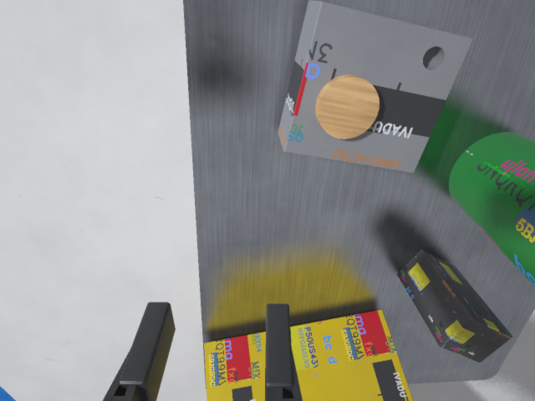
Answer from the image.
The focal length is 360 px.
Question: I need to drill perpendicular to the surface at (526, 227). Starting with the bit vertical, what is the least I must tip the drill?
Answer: 87°.

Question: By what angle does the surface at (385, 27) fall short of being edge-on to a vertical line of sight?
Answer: 90°.

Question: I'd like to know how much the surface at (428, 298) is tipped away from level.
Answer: 90°.

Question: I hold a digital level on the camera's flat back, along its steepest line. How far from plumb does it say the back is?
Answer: 60°.

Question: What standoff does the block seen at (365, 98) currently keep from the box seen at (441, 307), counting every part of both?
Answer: 0.09m.

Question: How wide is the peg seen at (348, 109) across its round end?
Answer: 0.03m.

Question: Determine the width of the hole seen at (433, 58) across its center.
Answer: 0.01m.

